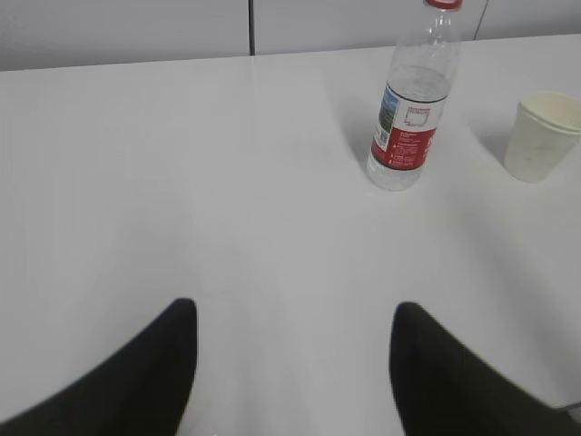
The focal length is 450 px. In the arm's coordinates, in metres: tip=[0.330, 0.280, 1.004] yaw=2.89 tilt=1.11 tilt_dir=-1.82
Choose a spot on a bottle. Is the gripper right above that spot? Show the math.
Bottle: pixel (424, 61)
Where the gripper would land: below the image
Error right in the image: about 0.114 m
Error up in the image: about 0.308 m
Image right, in the arm's axes = (cos(yaw), sin(yaw)) = (cos(2.89), sin(2.89)) = (-0.969, 0.249)
Image up, in the arm's axes = (-sin(yaw), cos(yaw)) = (-0.249, -0.969)
Move = error right * image right + error up * image up = 0.114 * (-0.969, 0.249) + 0.308 * (-0.249, -0.969) = (-0.187, -0.270) m
Target = tip + move = (0.330, 0.280) + (-0.187, -0.270) = (0.143, 0.010) m
Length of the move = sqrt((-0.187)^2 + (-0.270)^2) = 0.328 m
Lined up (within 0.02 m)? 0.328 >= 0.02, so no
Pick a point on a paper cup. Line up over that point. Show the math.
Paper cup: pixel (547, 124)
Where the gripper would land: below the image
Error right in the image: about 0.259 m
Error up in the image: about 0.315 m
Image right, in the arm's axes = (cos(yaw), sin(yaw)) = (cos(2.89), sin(2.89)) = (-0.969, 0.249)
Image up, in the arm's axes = (-sin(yaw), cos(yaw)) = (-0.249, -0.969)
Move = error right * image right + error up * image up = 0.259 * (-0.969, 0.249) + 0.315 * (-0.249, -0.969) = (-0.329, -0.241) m
Target = tip + move = (0.330, 0.280) + (-0.329, -0.241) = (0.001, 0.039) m
Length of the move = sqrt((-0.329)^2 + (-0.241)^2) = 0.408 m
Lined up already (within 0.02 m)? 0.408 >= 0.02, so no
